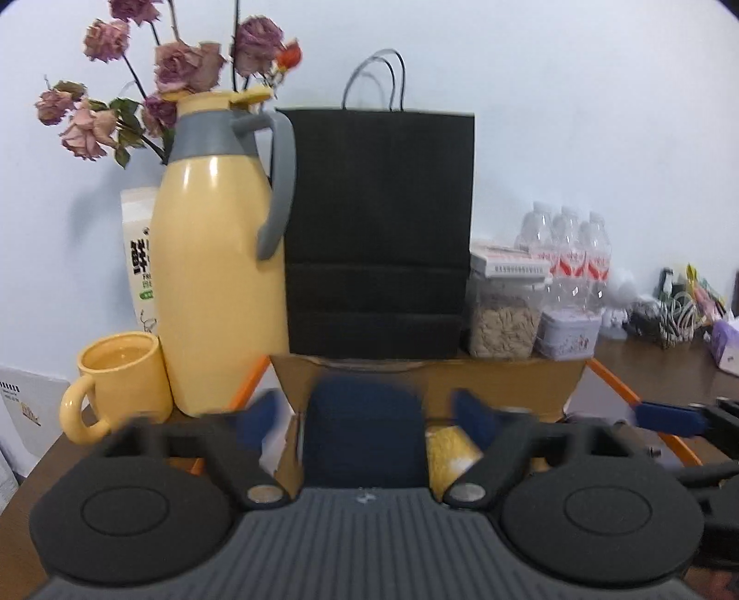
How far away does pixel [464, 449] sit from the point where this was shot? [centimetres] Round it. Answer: Depth: 20 cm.
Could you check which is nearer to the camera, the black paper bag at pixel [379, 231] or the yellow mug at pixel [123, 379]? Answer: That would be the yellow mug.
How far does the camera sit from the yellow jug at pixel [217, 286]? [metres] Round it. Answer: Approximately 0.28 m.
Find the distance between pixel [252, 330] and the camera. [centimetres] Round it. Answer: Approximately 30 cm.
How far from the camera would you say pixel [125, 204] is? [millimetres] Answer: I'd say 324 mm.
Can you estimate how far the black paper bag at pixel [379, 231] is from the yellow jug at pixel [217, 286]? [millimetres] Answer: It's about 216 mm.
